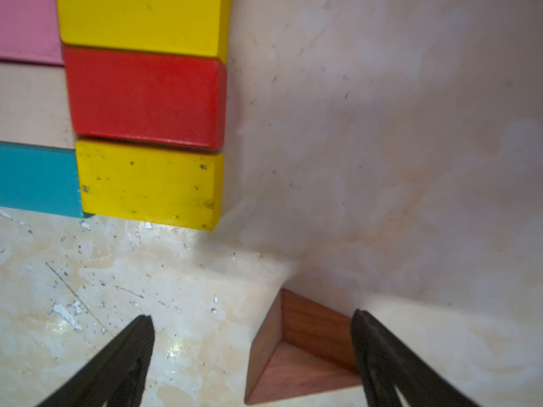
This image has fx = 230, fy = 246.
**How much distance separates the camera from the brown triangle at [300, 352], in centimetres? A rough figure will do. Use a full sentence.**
The brown triangle at [300, 352] sits 10 cm from the camera.

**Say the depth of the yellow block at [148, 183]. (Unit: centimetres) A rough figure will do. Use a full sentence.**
The estimated depth of the yellow block at [148, 183] from the camera is 9 cm.

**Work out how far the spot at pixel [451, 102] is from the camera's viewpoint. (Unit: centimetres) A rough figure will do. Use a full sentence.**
The spot at pixel [451, 102] has a depth from the camera of 10 cm.

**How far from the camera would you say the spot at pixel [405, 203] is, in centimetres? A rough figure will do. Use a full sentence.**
From the lens, the spot at pixel [405, 203] is about 11 cm away.

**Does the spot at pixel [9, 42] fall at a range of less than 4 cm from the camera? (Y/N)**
N

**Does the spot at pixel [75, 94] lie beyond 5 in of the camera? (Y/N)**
N

